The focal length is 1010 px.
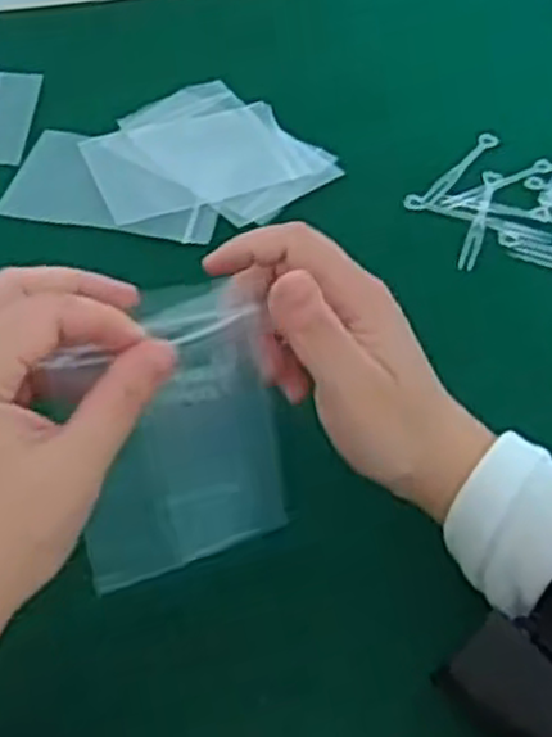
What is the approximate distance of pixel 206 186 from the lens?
1.890ft

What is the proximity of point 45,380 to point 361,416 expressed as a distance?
118 millimetres

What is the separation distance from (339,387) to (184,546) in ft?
0.329

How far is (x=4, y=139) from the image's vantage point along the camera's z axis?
599mm

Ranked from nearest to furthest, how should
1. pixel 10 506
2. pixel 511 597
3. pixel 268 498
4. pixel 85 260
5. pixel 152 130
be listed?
pixel 10 506, pixel 511 597, pixel 268 498, pixel 85 260, pixel 152 130

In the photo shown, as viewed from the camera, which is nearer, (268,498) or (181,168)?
(268,498)

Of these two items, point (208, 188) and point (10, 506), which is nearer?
point (10, 506)

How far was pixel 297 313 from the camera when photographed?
1.195 feet

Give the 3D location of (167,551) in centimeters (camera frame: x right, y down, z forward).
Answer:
(-4.3, 7.2, 41.8)

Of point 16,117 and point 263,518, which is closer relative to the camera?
point 263,518

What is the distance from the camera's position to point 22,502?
332mm

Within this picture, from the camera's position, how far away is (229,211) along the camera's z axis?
564 millimetres

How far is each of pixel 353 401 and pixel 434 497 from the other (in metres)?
0.051

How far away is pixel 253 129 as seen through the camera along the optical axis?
605 millimetres

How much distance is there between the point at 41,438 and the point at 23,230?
9.57 inches

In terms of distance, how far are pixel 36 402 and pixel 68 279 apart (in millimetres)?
51

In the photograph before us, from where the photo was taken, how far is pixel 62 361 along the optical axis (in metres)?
0.366

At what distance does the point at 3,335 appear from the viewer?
33.9 cm

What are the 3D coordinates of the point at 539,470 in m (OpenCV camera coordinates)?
(0.101, 0.039, 0.390)

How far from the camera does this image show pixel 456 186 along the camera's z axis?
59.1 centimetres

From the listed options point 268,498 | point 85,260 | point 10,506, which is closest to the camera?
point 10,506

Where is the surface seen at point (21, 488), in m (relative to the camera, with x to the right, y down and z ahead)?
(-0.081, 0.037, 0.332)

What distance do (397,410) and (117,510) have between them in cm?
11.5
